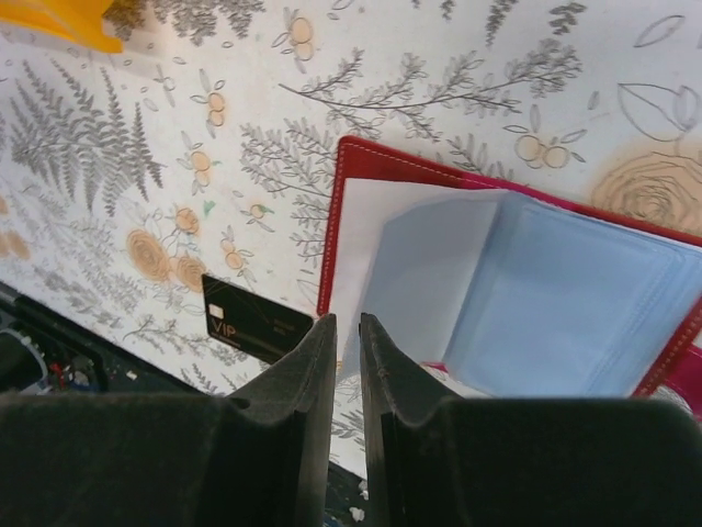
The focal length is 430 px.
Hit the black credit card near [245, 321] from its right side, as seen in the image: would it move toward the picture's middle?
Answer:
no
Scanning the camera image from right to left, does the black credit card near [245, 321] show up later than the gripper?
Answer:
yes
